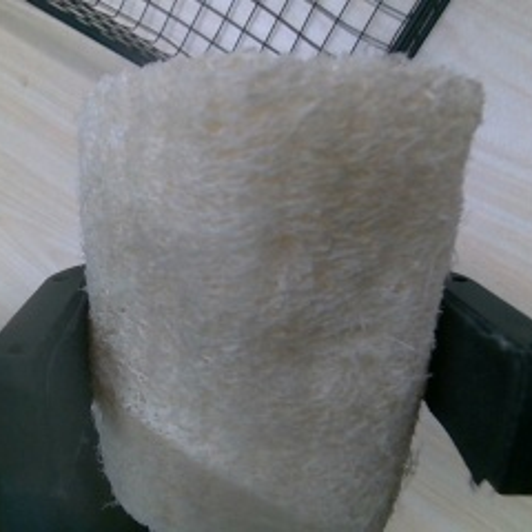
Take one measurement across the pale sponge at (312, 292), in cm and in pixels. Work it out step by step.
Actual span ≈ 5.3 cm
Opposite edges: (89, 292), (442, 292)
Apparent span = 442 − 89 = 353 px
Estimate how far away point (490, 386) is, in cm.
7.2
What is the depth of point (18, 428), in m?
0.07
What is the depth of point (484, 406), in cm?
7.4
